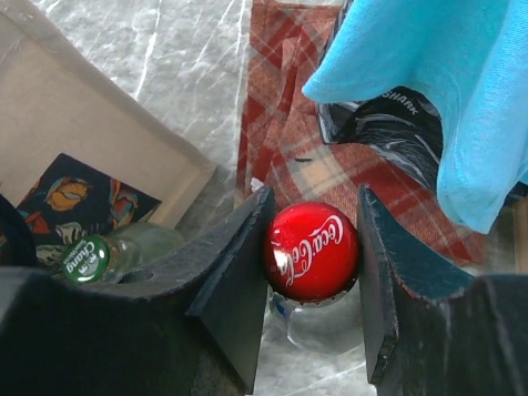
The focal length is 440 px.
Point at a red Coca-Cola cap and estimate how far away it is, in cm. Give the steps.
Pixel: (311, 246)
Opposite edges: (311, 202), (311, 301)
Size in pixels = 301 - 202 = 99 px
Actual size ~ 2.7 cm
Distance = focal length * actual size / size in pixels = 440 * 2.7 / 99 = 12.0 cm
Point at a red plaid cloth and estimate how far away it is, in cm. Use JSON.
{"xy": [283, 152], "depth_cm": 38.4}
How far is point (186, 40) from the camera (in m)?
0.481
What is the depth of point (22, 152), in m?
0.236
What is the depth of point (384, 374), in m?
0.081
